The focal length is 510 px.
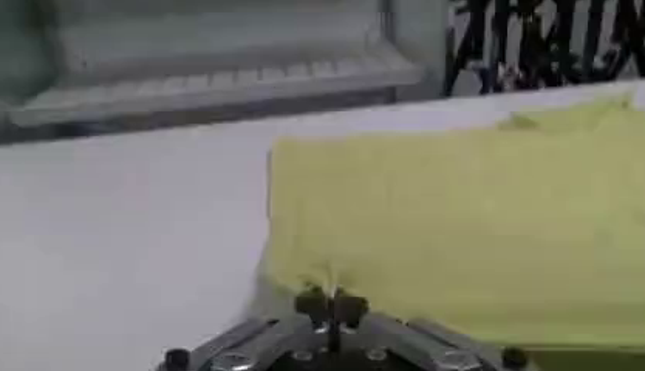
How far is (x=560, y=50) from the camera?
129.1cm

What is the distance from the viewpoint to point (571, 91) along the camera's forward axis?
2.296 feet

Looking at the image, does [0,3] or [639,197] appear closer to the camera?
[639,197]

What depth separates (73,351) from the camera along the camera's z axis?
11.66 inches

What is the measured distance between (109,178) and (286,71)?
2.331 ft

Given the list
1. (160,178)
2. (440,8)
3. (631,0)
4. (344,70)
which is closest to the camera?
(160,178)

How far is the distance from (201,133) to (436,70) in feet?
1.995

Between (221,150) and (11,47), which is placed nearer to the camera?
(221,150)

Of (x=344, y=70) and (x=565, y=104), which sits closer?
(x=565, y=104)

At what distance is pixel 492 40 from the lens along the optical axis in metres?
1.246

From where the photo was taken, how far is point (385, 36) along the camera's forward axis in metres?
1.397

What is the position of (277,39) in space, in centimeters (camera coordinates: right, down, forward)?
(-12.7, -40.8, 141.7)

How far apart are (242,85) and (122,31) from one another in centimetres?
48.9

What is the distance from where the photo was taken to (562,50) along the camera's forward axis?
1.290 m

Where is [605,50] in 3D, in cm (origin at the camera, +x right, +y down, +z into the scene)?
(78.0, -37.4, 143.4)

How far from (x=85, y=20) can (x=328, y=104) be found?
2.273 ft

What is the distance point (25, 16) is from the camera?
47.30 inches

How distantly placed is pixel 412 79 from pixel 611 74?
0.660 m

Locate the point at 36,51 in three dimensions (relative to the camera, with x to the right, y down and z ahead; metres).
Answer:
(-0.715, -0.334, 1.231)

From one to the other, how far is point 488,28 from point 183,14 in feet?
2.596

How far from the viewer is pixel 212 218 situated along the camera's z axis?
439mm

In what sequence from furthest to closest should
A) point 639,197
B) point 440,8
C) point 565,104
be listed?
point 440,8, point 565,104, point 639,197

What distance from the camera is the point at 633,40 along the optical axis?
140.9cm
